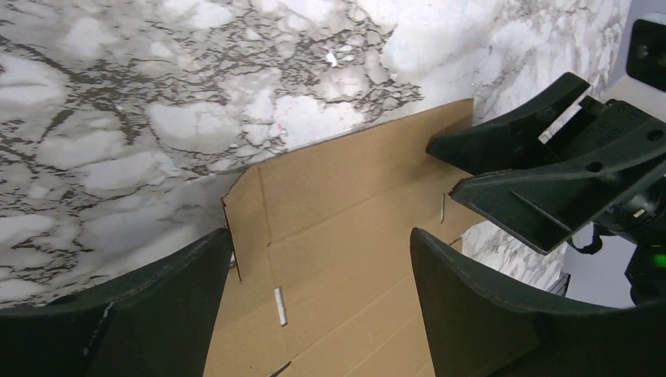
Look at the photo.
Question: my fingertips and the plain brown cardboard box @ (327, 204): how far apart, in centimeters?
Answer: 6.6 centimeters

